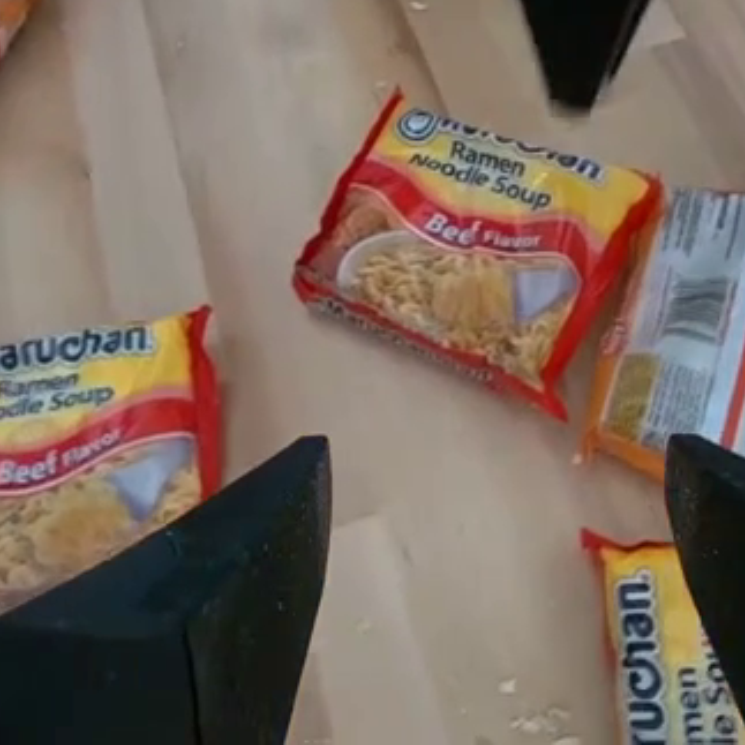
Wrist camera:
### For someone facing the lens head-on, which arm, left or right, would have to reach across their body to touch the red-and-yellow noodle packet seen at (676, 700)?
right

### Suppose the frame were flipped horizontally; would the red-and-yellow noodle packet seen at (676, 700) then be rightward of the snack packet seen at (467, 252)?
no

